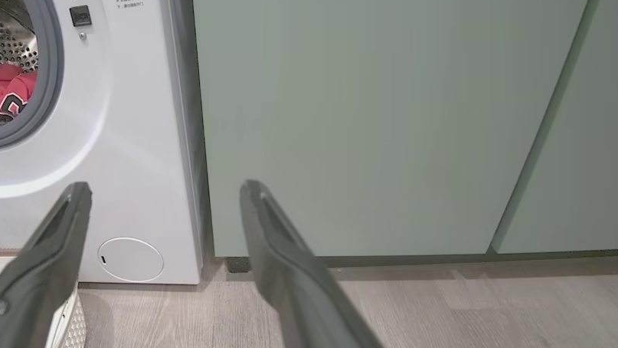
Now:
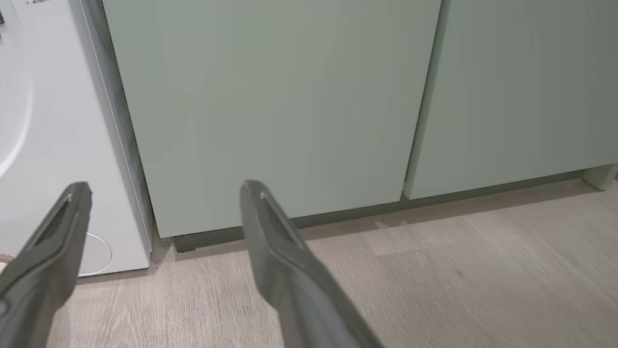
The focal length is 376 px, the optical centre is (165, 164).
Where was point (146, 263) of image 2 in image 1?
[197, 279]
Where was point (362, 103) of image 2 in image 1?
[463, 143]
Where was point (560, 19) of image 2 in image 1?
out of view
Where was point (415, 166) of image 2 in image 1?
[511, 218]
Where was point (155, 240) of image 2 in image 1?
[208, 256]
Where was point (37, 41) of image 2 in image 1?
[123, 45]
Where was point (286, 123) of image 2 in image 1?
[372, 155]
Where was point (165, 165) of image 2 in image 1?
[233, 183]
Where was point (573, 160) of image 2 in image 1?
out of view
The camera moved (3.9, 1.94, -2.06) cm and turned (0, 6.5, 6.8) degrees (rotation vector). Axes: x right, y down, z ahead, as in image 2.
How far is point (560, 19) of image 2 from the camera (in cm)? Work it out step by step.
Same point in image 1: out of view, so can't triangulate
Depth by eye ≈ 48.6 cm
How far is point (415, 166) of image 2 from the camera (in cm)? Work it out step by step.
Same point in image 1: (511, 218)
Lens distortion: too large to triangulate
Depth by eye ≈ 61.7 cm
